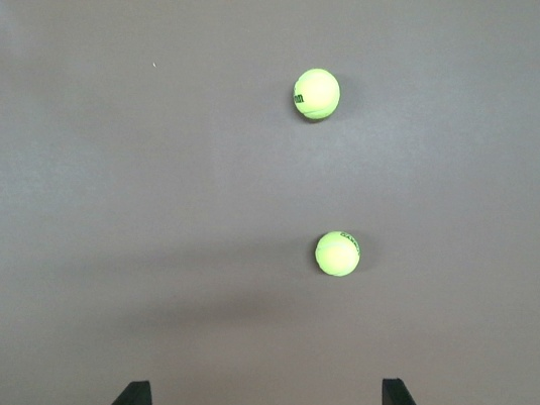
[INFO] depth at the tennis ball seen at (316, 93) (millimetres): 539
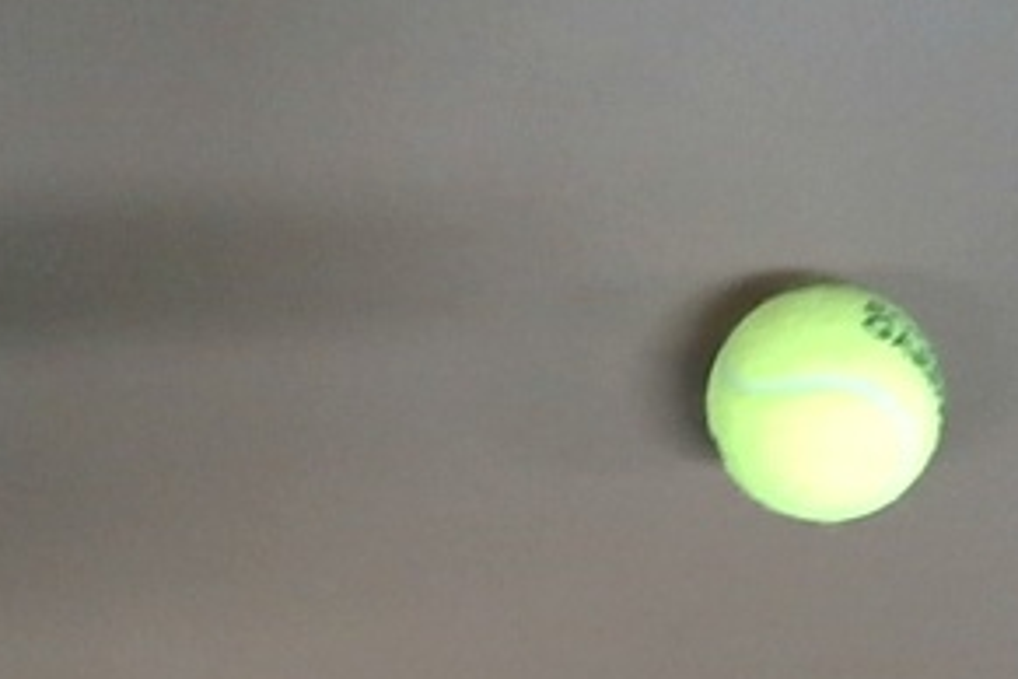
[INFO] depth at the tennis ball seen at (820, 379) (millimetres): 369
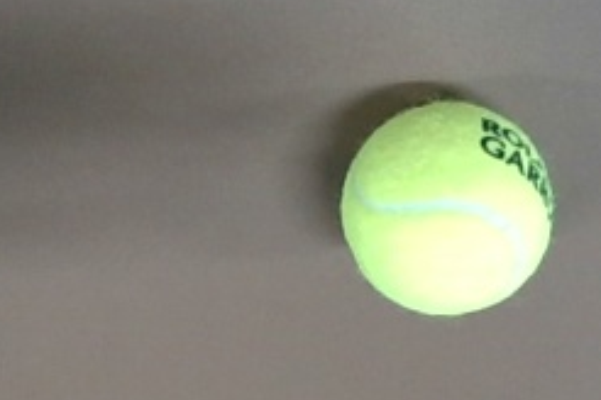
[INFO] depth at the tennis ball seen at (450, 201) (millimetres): 277
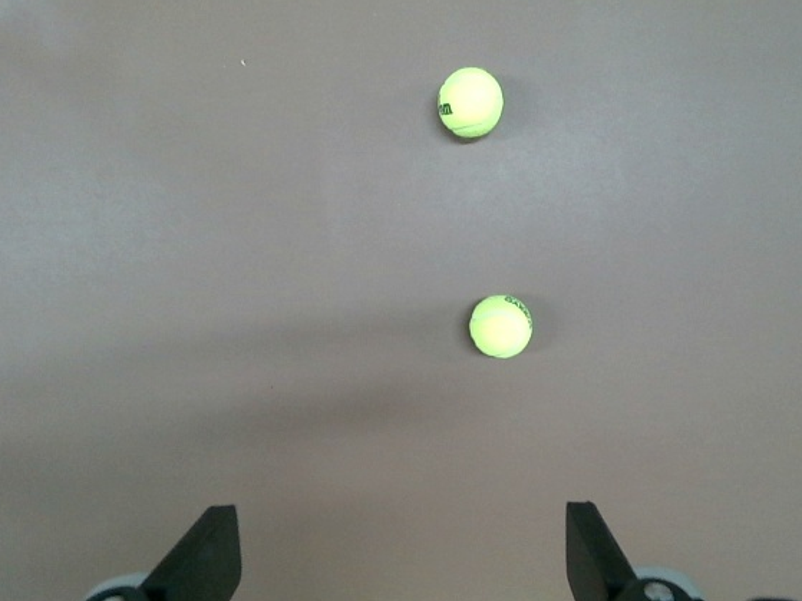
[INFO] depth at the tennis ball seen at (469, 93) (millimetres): 547
